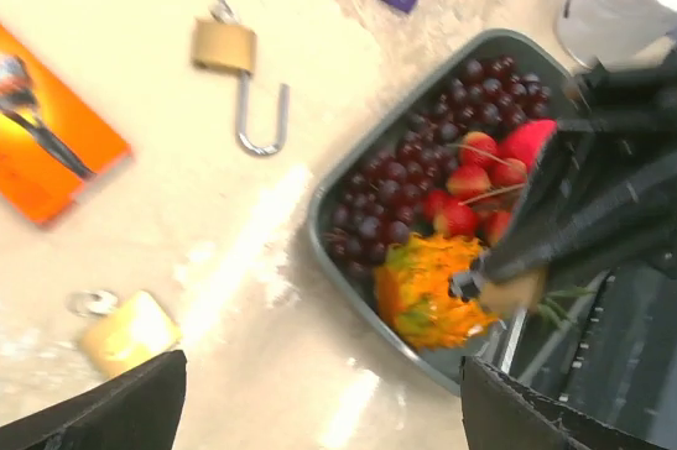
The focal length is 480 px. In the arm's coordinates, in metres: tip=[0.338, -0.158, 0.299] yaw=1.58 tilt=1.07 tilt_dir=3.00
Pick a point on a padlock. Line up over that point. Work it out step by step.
Padlock: at (224, 46)
Where the gripper would land: (246, 381)
Gap right in the picture: about -0.036 m
Gap up in the picture: about 0.312 m
Picture right, in the arm's axes = (cos(yaw), sin(yaw)) = (cos(1.58), sin(1.58)) = (-0.009, 1.000)
Picture up, in the arm's axes = (-sin(yaw), cos(yaw)) = (-1.000, -0.009)
Move = gap right * picture right + gap up * picture up = -0.036 * (-0.009, 1.000) + 0.312 * (-1.000, -0.009) = (-0.312, -0.039) m
Goal = tip + move = (0.338, -0.158) + (-0.312, -0.039) = (0.026, -0.197) m
Distance to move = sqrt((-0.312)^2 + (-0.039)^2) = 0.314 m
Lined up already (within 0.02 m)? 0.314 >= 0.02, so no
